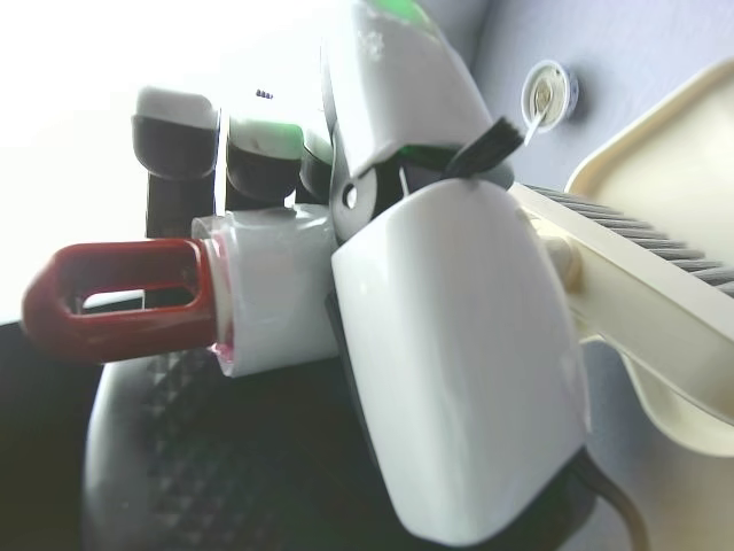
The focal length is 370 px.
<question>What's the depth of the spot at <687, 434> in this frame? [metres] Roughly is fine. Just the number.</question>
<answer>0.21</answer>
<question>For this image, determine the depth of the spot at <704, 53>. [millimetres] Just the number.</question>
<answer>162</answer>
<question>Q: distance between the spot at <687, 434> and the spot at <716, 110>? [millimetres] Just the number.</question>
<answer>182</answer>
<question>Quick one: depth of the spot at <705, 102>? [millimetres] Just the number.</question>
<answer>168</answer>
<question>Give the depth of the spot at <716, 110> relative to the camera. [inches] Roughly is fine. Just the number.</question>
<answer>6</answer>
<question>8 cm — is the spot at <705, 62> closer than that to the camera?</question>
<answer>no</answer>
